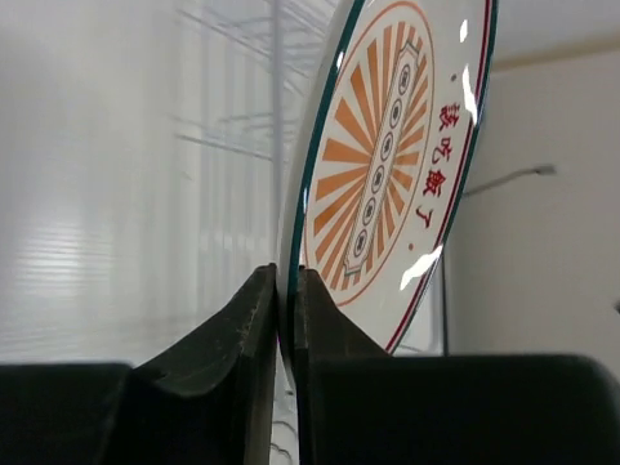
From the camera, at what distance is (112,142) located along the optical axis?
1.206 feet

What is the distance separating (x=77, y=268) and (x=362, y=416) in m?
0.350

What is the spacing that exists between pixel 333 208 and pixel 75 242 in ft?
0.767

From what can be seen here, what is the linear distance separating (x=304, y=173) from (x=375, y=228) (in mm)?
95

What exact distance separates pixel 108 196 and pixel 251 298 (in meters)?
0.287

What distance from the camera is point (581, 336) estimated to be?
39.32 inches

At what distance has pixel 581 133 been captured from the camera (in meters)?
1.010

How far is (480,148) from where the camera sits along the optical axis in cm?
112.5

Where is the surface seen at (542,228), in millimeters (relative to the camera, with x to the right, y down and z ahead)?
(483, -8, 1047)

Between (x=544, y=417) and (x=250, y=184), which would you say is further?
(x=250, y=184)

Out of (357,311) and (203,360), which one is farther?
(357,311)

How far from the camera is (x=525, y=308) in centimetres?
106.0

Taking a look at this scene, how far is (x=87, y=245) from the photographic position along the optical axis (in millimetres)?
349

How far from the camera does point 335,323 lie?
0.319ft

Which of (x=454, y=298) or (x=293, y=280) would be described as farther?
(x=454, y=298)

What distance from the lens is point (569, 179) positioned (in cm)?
102.2

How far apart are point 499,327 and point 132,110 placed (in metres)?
0.937

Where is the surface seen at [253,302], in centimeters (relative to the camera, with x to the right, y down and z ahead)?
(-1.2, 1.5, 11.0)

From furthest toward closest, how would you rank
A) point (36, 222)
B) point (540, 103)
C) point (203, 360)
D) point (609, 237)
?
point (540, 103) > point (609, 237) > point (36, 222) > point (203, 360)

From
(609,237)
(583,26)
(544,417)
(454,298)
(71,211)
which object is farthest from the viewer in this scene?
(454,298)

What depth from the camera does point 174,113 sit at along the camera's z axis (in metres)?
0.419

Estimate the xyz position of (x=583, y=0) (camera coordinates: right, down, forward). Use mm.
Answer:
(454, -385, 816)

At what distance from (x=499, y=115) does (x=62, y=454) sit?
1.189m
